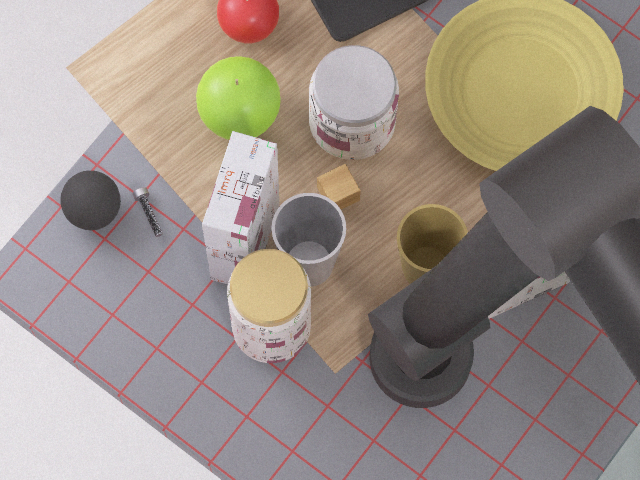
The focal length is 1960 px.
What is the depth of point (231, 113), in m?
1.838
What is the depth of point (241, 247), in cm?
172.6
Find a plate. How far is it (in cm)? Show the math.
Location: (518, 75)
Endpoints: (431, 109), (606, 35)
Apparent size = sqrt((606 - 431)^2 + (109 - 35)^2) = 190 px
Actual size: about 18.9 cm
Distance = focal length * actual size / apparent size = 1960 * 18.9 / 190 = 195.0 cm
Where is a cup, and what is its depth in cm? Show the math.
Location: (310, 233)
Endpoints: (284, 202), (336, 259)
Apparent size = sqrt((336 - 284)^2 + (259 - 202)^2) = 77 px
Actual size: about 7.0 cm
Distance = focal length * actual size / apparent size = 1960 * 7.0 / 77 = 178.2 cm
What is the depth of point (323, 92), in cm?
181.0
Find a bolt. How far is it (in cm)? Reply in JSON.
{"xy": [149, 213], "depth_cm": 186.7}
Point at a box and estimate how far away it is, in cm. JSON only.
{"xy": [241, 204], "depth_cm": 170.0}
